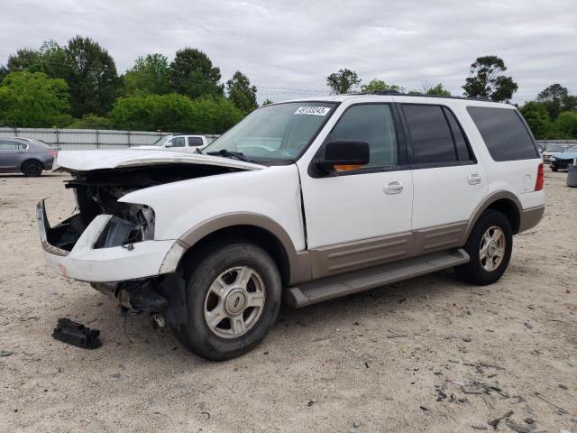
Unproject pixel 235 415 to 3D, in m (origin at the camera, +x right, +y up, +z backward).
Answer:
(-0.30, -1.15, -2.73)

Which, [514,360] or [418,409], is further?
[514,360]

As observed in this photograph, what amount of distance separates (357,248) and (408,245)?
649mm

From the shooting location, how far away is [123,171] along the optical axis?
10.7ft

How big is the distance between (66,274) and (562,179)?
2239cm

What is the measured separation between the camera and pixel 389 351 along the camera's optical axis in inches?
139

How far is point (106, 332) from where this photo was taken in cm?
384

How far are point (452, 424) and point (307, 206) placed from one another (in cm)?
172

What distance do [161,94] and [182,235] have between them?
6689 cm

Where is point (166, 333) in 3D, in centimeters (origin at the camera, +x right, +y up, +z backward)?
(-99, -95, -383)

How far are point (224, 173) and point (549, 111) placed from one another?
8836 cm

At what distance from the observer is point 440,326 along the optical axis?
402cm

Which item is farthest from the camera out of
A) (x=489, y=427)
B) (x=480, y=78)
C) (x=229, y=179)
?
(x=480, y=78)

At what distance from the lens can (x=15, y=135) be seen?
3084 cm

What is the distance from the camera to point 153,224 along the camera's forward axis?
296 centimetres

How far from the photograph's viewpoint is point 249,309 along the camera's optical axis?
3457 millimetres

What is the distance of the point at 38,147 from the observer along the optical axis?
17.8 m

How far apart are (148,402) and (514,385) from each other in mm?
2322

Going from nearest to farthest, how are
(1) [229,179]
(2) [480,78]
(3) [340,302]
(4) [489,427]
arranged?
1. (4) [489,427]
2. (1) [229,179]
3. (3) [340,302]
4. (2) [480,78]

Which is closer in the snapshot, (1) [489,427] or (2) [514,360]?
(1) [489,427]

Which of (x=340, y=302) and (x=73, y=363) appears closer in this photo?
(x=73, y=363)

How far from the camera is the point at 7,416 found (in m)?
2.68

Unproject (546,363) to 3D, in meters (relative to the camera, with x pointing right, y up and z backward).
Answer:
(1.85, -1.05, -3.39)
